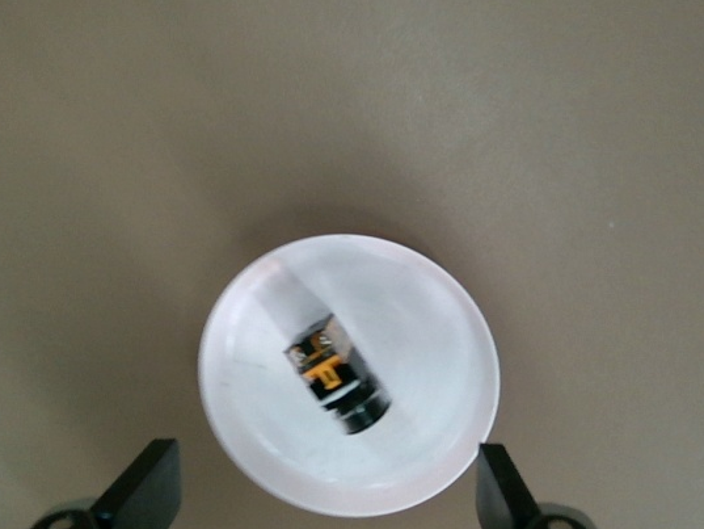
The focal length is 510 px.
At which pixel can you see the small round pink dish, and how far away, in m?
(257, 440), 0.326 m

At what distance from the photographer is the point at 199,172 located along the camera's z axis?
1.018ft

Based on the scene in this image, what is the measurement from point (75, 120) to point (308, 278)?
17.2 cm

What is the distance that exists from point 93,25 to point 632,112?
0.315 metres

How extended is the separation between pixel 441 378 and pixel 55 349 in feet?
0.833

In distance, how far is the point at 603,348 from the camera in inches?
11.99

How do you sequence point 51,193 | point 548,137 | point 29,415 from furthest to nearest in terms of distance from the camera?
point 29,415 → point 51,193 → point 548,137

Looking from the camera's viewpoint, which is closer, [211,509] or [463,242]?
[463,242]

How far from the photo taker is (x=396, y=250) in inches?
11.55

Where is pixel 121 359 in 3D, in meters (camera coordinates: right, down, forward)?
(-0.152, 0.062, 0.336)

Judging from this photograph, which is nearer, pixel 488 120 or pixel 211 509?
pixel 488 120

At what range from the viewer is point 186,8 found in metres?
0.295

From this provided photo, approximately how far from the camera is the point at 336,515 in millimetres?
321

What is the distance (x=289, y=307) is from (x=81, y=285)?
5.42 inches

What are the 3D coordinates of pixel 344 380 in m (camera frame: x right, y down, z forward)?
(-0.004, 0.064, 0.283)

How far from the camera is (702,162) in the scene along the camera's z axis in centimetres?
28.1

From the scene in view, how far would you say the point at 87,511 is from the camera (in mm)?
115

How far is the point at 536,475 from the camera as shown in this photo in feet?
1.061
